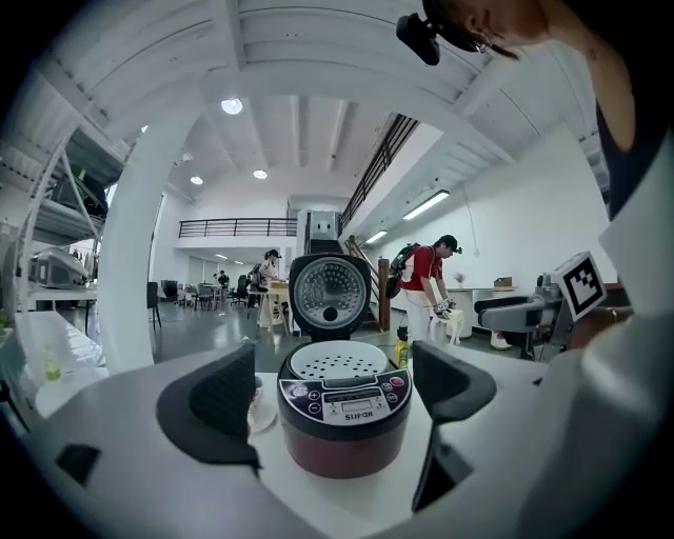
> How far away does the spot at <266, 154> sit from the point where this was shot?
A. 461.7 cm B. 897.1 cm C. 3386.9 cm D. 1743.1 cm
A
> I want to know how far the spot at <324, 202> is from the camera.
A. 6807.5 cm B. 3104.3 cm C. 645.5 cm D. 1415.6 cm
C
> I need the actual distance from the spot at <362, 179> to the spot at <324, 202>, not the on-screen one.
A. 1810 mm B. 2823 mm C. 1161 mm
B
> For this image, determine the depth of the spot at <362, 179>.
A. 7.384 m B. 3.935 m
B
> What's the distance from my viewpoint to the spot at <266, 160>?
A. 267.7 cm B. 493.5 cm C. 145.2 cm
B
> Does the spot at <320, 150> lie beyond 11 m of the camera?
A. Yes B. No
B
